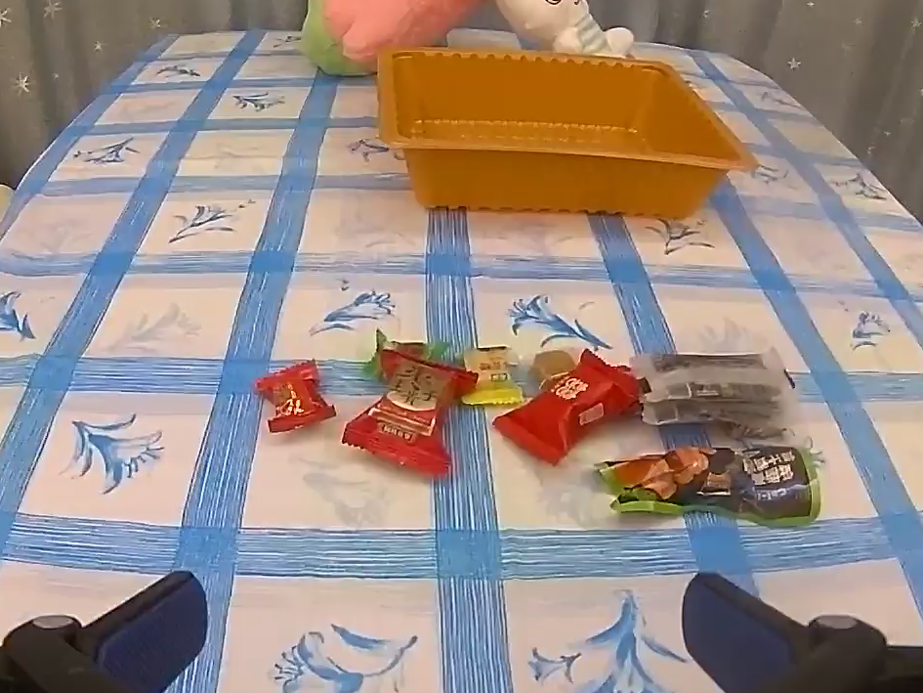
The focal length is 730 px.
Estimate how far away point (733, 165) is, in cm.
46.7
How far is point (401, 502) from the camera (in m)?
0.331
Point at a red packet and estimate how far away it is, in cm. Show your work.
Location: (592, 394)
Edge pixels: (520, 447), (622, 369)
Size in the image = √((622 - 520)² + (447 - 369)²) = 128 px
True size ≈ 6.4 cm
Depth = focal length · true size / size in the image = 730 · 6.4 / 128 = 36.5 cm
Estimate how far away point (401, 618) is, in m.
0.288
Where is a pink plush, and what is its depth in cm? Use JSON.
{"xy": [375, 1], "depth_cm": 62.1}
